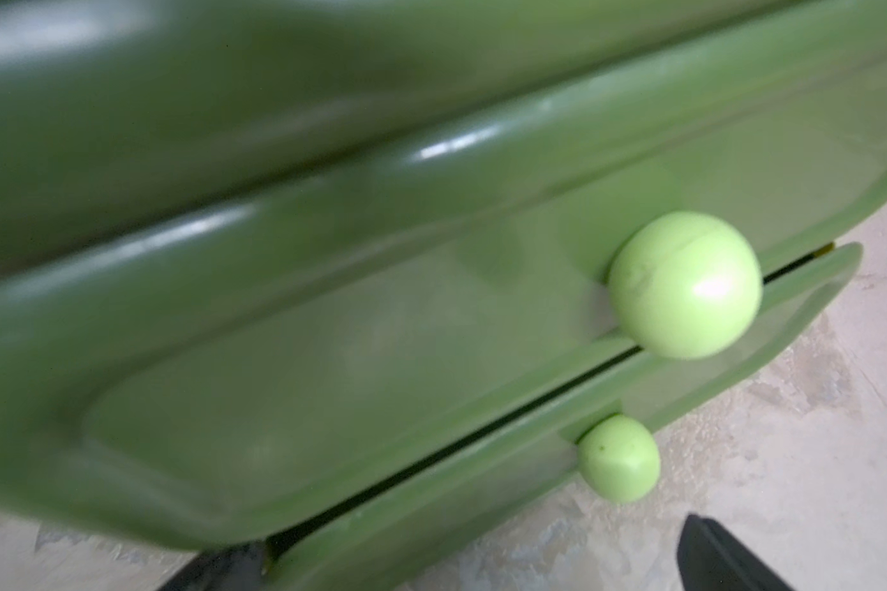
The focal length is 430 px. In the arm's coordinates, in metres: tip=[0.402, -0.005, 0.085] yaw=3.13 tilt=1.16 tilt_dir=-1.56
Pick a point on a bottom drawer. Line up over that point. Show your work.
Bottom drawer: pixel (482, 524)
Where the gripper would land: (488, 589)
Gap right in the image ≈ -0.001 m
Gap up in the image ≈ 0.015 m
Image right, in the arm's axes = (cos(yaw), sin(yaw)) = (cos(3.13), sin(3.13)) = (-1.000, 0.012)
Image up, in the arm's axes = (-sin(yaw), cos(yaw)) = (-0.012, -1.000)
Move = gap right × image right + gap up × image up = -0.001 × (-1.000, 0.012) + 0.015 × (-0.012, -1.000) = (0.001, -0.015) m
New position = tip + move = (0.402, -0.005) + (0.001, -0.015) = (0.403, -0.020) m
Length of the move = √(0.001² + (-0.015)²) = 0.015 m
Lined up before the move (within 0.02 m)? 0.015 < 0.02, so yes
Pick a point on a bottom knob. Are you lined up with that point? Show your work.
Bottom knob: pixel (619, 457)
Where the gripper would land: (488, 589)
Gap right in the image ≈ 0.040 m
Gap up in the image ≈ 0.023 m
Image right, in the arm's axes = (cos(yaw), sin(yaw)) = (cos(3.13), sin(3.13)) = (-1.000, 0.012)
Image up, in the arm's axes = (-sin(yaw), cos(yaw)) = (-0.012, -1.000)
Move = gap right × image right + gap up × image up = 0.040 × (-1.000, 0.012) + 0.023 × (-0.012, -1.000) = (-0.040, -0.023) m
New position = tip + move = (0.402, -0.005) + (-0.040, -0.023) = (0.362, -0.028) m
Length of the move = √((-0.040)² + (-0.023)²) = 0.046 m
Lined up (within 0.02 m)? 0.046 ≥ 0.02, so no
